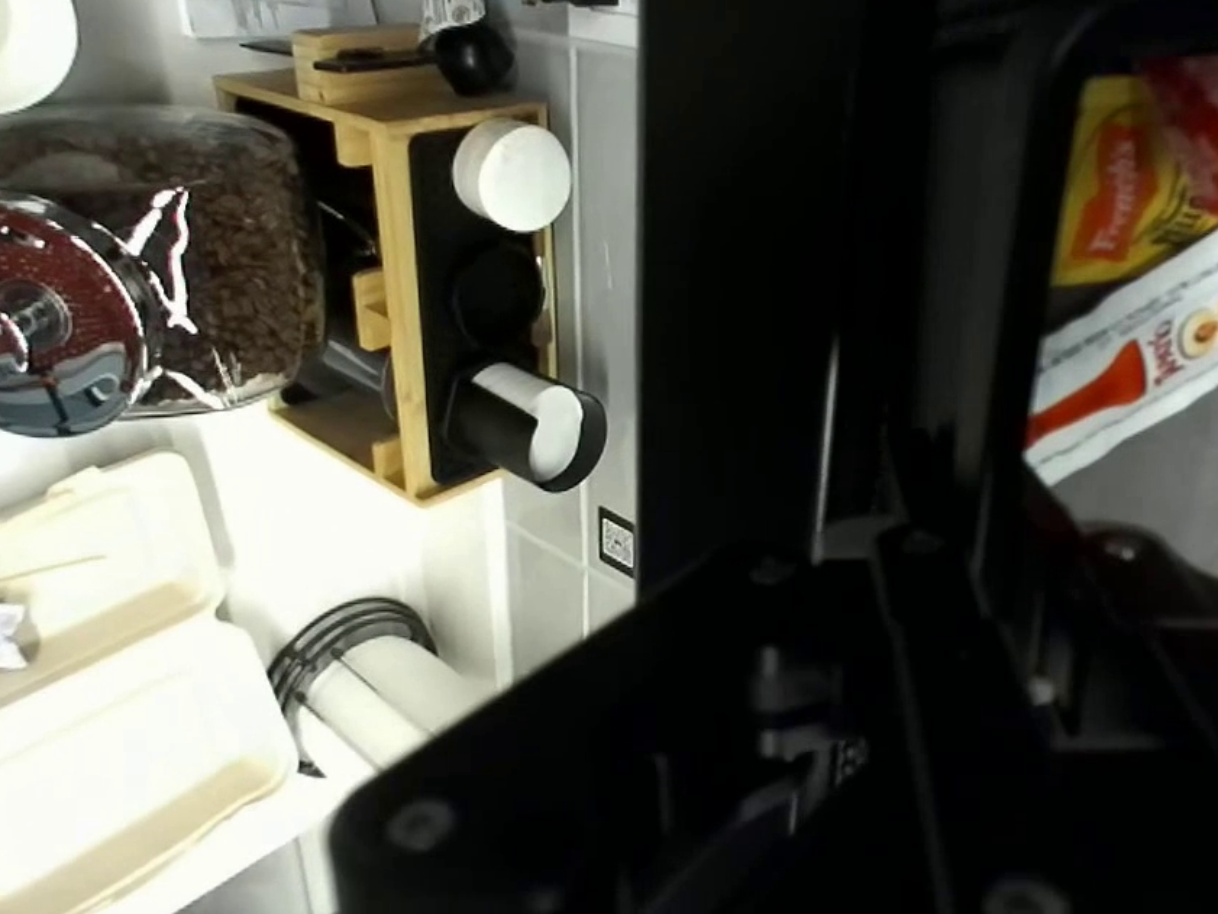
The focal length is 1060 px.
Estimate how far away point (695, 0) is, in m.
0.178
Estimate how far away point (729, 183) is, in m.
0.188
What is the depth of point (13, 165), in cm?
53.1
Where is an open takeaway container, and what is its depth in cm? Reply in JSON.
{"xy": [70, 800], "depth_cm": 74.7}
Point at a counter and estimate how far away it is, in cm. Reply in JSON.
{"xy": [365, 516], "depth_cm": 89.6}
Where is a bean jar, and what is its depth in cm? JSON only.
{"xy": [186, 293], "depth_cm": 55.8}
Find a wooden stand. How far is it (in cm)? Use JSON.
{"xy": [401, 293], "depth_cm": 64.9}
